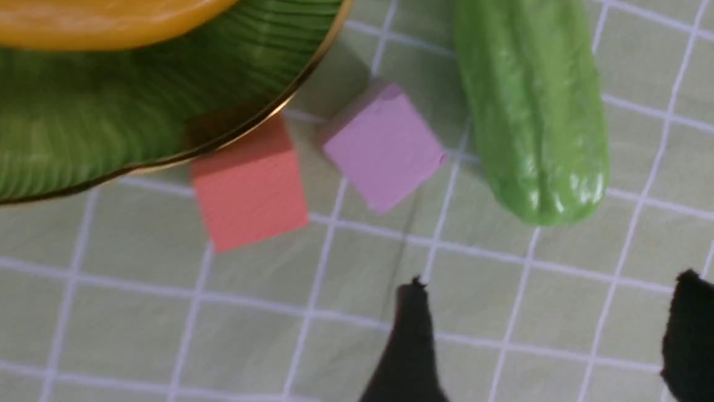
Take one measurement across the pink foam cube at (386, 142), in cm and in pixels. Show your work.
Actual size ≈ 3.4 cm
Edge pixels: (345, 177), (420, 115)
Size in the image = √((420 - 345)² + (177 - 115)²) = 97 px
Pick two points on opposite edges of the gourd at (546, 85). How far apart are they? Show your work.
Actual size ≈ 4.8 cm
Edge pixels: (467, 99), (598, 77)
Size in the image = √((598 - 467)² + (99 - 77)²) = 133 px
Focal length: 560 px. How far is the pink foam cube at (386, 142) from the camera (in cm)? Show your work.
Distance from the camera = focal length · actual size / size in the image = 560 · 3.4 / 97 = 19.6 cm
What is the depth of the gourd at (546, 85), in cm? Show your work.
Distance from the camera = focal length · actual size / size in the image = 560 · 4.8 / 133 = 20.2 cm
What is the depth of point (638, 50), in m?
0.26
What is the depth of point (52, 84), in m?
0.20
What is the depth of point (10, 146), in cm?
18.3
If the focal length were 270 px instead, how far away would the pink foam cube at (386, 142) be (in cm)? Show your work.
Distance from the camera = focal length · actual size / size in the image = 270 · 3.4 / 97 = 9.5 cm
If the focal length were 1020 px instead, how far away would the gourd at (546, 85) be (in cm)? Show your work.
Distance from the camera = focal length · actual size / size in the image = 1020 · 4.8 / 133 = 36.8 cm
